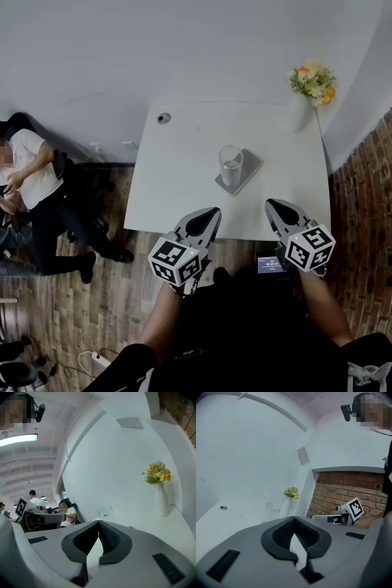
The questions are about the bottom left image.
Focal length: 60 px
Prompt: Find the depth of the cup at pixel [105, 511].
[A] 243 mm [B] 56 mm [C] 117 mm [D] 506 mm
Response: [A]

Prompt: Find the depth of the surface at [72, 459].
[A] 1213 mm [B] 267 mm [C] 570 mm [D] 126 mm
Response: [A]

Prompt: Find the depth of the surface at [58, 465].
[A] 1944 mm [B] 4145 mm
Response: [A]

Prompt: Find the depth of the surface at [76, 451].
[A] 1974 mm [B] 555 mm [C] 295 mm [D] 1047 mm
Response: [D]

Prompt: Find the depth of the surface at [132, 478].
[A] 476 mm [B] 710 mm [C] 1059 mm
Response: [A]

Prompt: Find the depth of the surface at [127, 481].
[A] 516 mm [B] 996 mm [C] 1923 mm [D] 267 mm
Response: [A]

